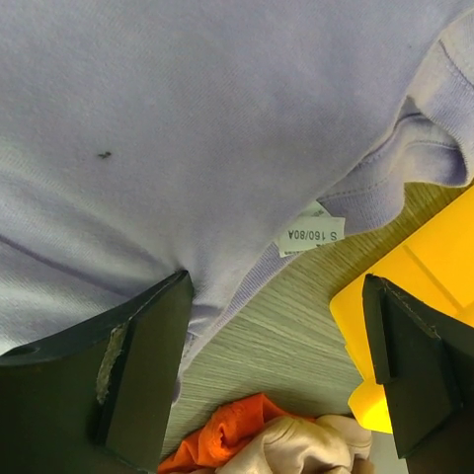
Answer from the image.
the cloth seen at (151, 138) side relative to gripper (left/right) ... left
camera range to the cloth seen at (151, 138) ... 0.11 metres
